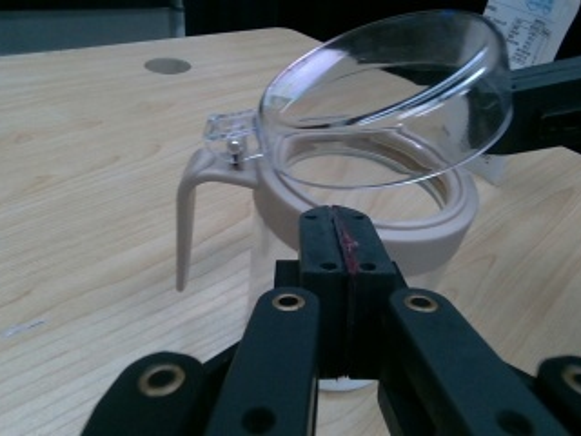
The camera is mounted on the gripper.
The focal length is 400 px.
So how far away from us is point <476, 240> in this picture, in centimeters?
26.5cm
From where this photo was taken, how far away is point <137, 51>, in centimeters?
45.9cm
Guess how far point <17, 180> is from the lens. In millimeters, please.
255mm
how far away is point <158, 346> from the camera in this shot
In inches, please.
7.1in
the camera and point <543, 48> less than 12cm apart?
Nope
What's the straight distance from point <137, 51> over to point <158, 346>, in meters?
0.395m
